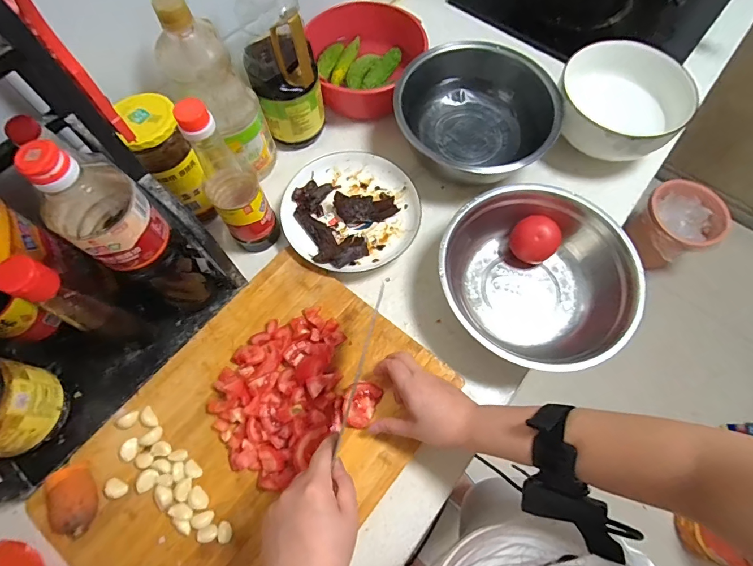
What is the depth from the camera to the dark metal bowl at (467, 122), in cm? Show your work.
Edges: (393, 112), (563, 112)
True size across the view: about 26.8 cm
Apparent size = 563 - 393 = 170 px
Focal length: about 400 px
Depth = focal length * true size / apparent size = 400 * 26.8 / 170 = 63.1 cm
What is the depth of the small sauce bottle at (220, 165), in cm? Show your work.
Edges: (177, 101), (270, 246)
True size across the view: about 20.9 cm
Apparent size = sqrt((270 - 177)^2 + (246 - 101)^2) = 172 px
Depth = focal length * true size / apparent size = 400 * 20.9 / 172 = 48.6 cm
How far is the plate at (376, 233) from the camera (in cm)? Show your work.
Edges: (279, 211), (421, 211)
True size across the view: about 21.3 cm
Apparent size = 421 - 279 = 142 px
Depth = focal length * true size / apparent size = 400 * 21.3 / 142 = 60.0 cm
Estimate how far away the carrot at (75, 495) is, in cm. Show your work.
Edges: (74, 464), (74, 537)
True size across the view: about 8.2 cm
Apparent size = 537 - 464 = 73 px
Depth = focal length * true size / apparent size = 400 * 8.2 / 73 = 44.9 cm
